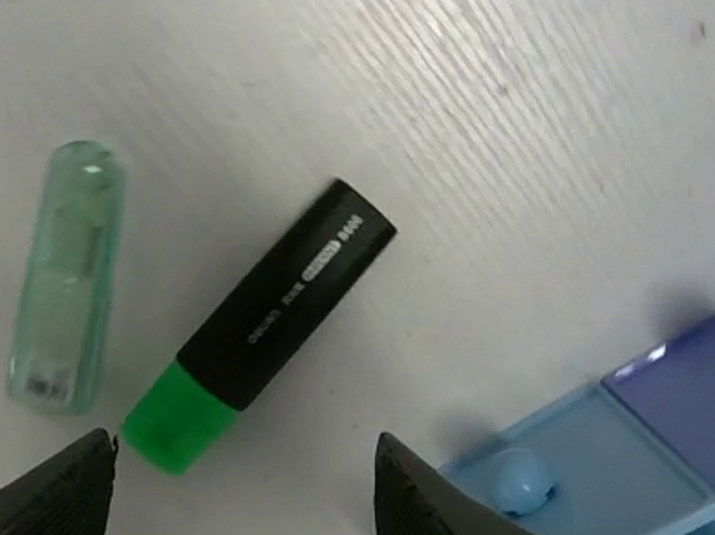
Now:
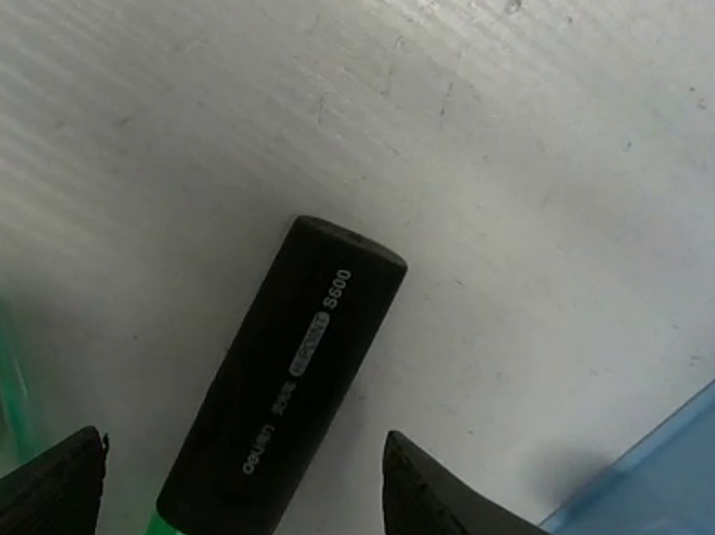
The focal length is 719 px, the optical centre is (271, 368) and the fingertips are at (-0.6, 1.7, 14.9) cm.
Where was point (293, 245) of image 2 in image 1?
[328, 194]
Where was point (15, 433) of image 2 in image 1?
[102, 268]
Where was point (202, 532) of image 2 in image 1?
[205, 379]
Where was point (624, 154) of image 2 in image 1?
[549, 205]
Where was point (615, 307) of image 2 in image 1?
[522, 311]
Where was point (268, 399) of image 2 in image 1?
[280, 294]
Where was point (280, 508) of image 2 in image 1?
[265, 380]
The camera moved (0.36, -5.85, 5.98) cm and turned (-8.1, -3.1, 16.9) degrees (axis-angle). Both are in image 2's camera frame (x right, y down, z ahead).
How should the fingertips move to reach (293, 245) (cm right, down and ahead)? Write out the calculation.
Same point in image 1: (328, 194)
Lens distortion: small
Corrected for the turn = (328, 194) rotated by (8.1, 3.1, -16.9) degrees = (299, 67)
Parallax in y = 67 - 245 = -178 px
Pixels from centre = 67 - 368 = -301 px
Depth = (focal length * move down - pixels from centre * move ahead) / parallax = (719 * (-5.85) - (-301) * 5.98) / (-178) = (-4206.15 - (-1799.98)) / (-178) = -2406.17 / (-178) = 13.5 cm
Right of the camera = (x - centre x) * depth / focal length = (293 - 271) * 13.5 / 719 = 0.4 cm
Down from the camera = (y - centre y) * depth / focal length = (245 - 368) * 13.5 / 719 = -2.3 cm
From the fingertips = (right, down, depth) - fingertips = (0.4, -2.3, 13.5) - (-0.6, 1.7, 14.9) = (1.0, -4.0, -1.4) cm
Would the fingertips close on that exact spot? no
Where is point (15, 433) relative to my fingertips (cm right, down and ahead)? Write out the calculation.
Same point in image 1: (102, 268)
Lens distortion: small
Corrected for the turn = (102, 268) rotated by (8.1, 3.1, -16.9) degrees = (101, 214)
Parallax in y = 214 - 433 = -219 px
Pixels from centre = 214 - 368 = -154 px
Depth = (focal length * move down - pixels from centre * move ahead) / parallax = (719 * (-5.85) - (-154) * 5.98) / (-219) = (-4206.15 - (-920.92)) / (-219) = -3285.23 / (-219) = 15.0 cm
Right of the camera = (x - centre x) * depth / focal length = (15 - 271) * 15.0 / 719 = -5.3 cm
Down from the camera = (y - centre y) * depth / focal length = (433 - 368) * 15.0 / 719 = 1.4 cm
From the fingertips = (right, down, depth) - fingertips = (-5.3, 1.4, 15.0) - (-0.6, 1.7, 14.9) = (-4.7, -0.3, 0.1) cm
Would the fingertips close on that exact spot? maybe
